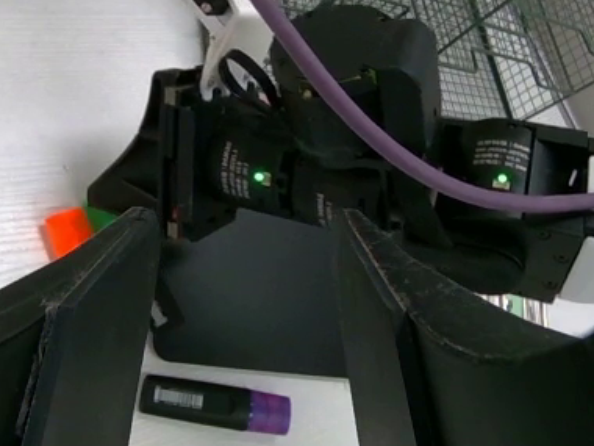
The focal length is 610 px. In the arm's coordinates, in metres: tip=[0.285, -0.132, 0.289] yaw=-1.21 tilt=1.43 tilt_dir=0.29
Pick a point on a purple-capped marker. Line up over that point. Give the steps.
Purple-capped marker: at (205, 402)
Going straight down, the gripper lands at: (35, 387)
Gap right in the picture: about 0.104 m
Gap up in the picture: about -0.003 m
Picture right, in the arm's axes = (cos(yaw), sin(yaw)) = (cos(-1.21), sin(-1.21)) = (0.353, -0.936)
Picture up, in the arm's axes = (-sin(yaw), cos(yaw)) = (0.936, 0.353)
Move = gap right * picture right + gap up * picture up = 0.104 * (0.353, -0.936) + (-0.003) * (0.936, 0.353) = (0.034, -0.098) m
New position = tip + move = (0.285, -0.132) + (0.034, -0.098) = (0.319, -0.230) m
Length of the move = sqrt(0.034^2 + (-0.098)^2) = 0.104 m
Lined up before moving (within 0.02 m)? 0.104 >= 0.02, so no
